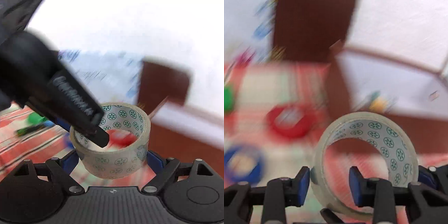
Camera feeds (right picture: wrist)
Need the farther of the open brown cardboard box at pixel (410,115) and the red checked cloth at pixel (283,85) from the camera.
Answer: The red checked cloth
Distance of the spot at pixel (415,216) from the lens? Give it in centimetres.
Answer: 7.0 cm
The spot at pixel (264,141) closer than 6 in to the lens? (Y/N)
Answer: N
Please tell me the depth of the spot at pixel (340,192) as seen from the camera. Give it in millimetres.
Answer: 236 mm
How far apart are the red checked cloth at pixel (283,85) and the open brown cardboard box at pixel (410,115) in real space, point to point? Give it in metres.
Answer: 0.265 m
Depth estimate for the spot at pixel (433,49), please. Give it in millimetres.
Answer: 636 mm
